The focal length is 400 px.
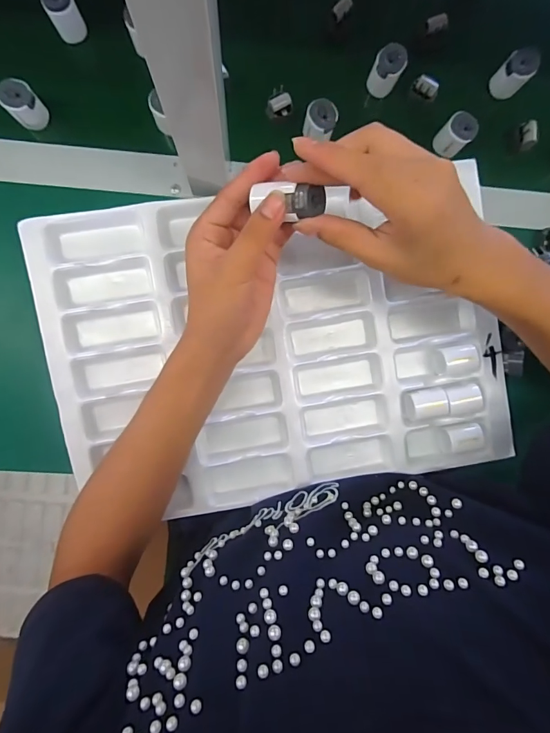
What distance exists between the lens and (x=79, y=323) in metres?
0.407

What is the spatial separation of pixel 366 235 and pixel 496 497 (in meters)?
0.261

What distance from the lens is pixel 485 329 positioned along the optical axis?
0.424 metres

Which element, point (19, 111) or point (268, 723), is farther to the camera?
point (19, 111)

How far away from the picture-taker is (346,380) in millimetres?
426

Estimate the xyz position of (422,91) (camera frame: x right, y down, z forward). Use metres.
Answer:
(0.155, -0.288, 0.416)

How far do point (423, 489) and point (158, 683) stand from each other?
253 mm

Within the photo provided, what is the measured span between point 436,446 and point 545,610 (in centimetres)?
22.3

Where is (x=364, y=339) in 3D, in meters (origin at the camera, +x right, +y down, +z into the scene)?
(0.097, -0.029, 0.430)

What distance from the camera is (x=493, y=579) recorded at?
25.2cm

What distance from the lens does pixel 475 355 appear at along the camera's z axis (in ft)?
1.374

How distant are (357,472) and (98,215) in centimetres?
37.2

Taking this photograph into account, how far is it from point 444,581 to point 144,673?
0.652 ft

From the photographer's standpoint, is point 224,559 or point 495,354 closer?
point 224,559

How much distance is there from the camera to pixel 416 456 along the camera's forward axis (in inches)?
17.58

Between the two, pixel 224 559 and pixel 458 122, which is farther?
pixel 458 122

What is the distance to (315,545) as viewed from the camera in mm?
313

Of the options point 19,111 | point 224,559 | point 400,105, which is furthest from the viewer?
point 400,105

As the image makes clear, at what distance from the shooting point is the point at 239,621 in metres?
0.260

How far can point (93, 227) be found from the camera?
1.308 ft

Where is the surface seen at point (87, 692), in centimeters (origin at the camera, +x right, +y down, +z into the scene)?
(-11.3, 19.6, 23.9)

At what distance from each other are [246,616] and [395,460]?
0.227 meters

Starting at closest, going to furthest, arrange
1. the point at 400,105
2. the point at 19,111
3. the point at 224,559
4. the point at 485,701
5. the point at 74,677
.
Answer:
the point at 485,701 < the point at 74,677 < the point at 224,559 < the point at 19,111 < the point at 400,105
